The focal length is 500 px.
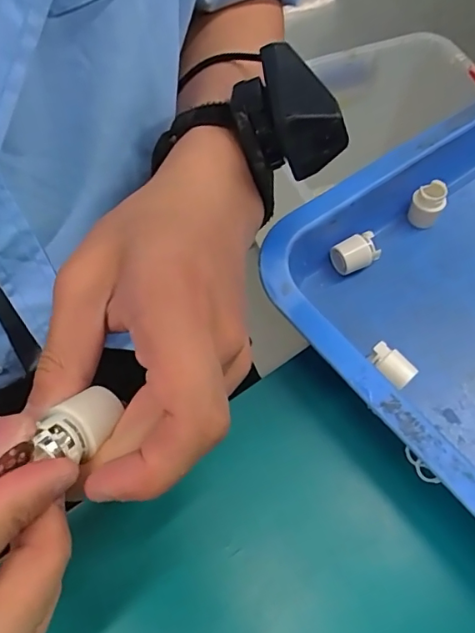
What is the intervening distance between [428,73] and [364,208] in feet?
3.17

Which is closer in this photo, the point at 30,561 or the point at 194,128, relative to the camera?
the point at 30,561

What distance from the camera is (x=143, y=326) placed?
15.2cm

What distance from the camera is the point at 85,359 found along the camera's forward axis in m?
0.17

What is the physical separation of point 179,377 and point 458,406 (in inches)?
8.07

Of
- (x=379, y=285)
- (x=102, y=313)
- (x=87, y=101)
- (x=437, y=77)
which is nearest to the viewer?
(x=102, y=313)

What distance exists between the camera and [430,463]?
9.29 inches

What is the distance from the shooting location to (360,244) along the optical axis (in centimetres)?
32.3

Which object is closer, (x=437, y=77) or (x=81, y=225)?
(x=81, y=225)

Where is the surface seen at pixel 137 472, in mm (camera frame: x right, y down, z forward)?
(-29, 45, 140)

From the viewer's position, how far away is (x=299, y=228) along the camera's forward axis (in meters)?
0.30

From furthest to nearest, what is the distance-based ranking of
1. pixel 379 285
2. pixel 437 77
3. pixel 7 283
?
pixel 437 77 > pixel 379 285 > pixel 7 283

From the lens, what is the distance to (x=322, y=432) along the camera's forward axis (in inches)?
11.28

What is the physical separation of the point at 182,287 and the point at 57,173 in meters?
0.13

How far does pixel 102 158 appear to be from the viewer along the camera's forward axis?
0.25 meters

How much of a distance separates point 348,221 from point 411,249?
0.06 metres

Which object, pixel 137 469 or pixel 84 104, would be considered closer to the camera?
pixel 137 469

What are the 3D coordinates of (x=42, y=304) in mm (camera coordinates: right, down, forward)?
(-111, -6, 284)

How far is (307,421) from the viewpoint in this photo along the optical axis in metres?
0.29

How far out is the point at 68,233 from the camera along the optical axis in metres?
0.27

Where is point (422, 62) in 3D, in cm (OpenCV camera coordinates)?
(39.9, -54.8, 113.4)

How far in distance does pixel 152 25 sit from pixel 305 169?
0.09m

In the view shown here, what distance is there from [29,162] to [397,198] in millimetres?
232
